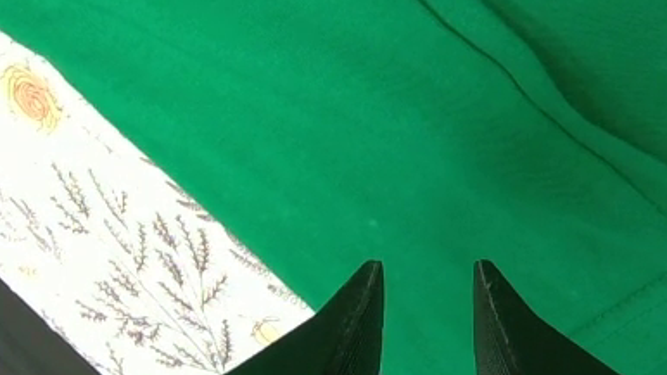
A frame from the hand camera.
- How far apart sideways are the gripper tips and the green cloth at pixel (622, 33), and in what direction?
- Right 4.2 centimetres
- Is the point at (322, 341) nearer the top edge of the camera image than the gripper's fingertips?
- No
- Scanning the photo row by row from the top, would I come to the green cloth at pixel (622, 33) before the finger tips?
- Yes
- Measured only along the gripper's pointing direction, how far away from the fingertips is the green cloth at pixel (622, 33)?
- About 3.9 centimetres
